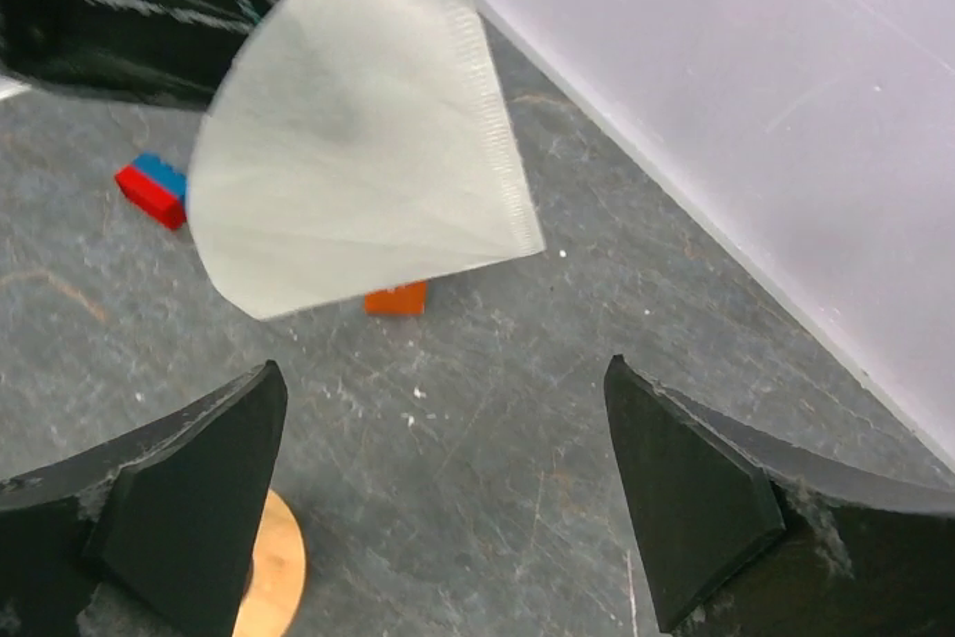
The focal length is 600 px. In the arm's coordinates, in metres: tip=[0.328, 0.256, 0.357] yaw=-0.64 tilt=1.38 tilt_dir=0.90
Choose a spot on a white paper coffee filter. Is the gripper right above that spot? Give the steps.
White paper coffee filter: at (361, 194)
Going straight down, the gripper lands at: (394, 544)
Gap right in the image ≈ -0.024 m
Gap up in the image ≈ 0.053 m
Image right, in the arm's axes = (cos(yaw), sin(yaw)) = (cos(-0.64), sin(-0.64)) = (0.802, -0.597)
Image up, in the arm's axes = (-sin(yaw), cos(yaw)) = (0.597, 0.802)
Move = gap right * image right + gap up * image up = -0.024 * (0.802, -0.597) + 0.053 * (0.597, 0.802) = (0.012, 0.057) m
New position = tip + move = (0.328, 0.256) + (0.012, 0.057) = (0.340, 0.313) m
Distance to move = sqrt(0.012^2 + 0.057^2) = 0.058 m
Lined up (within 0.02 m)? 0.058 >= 0.02, so no
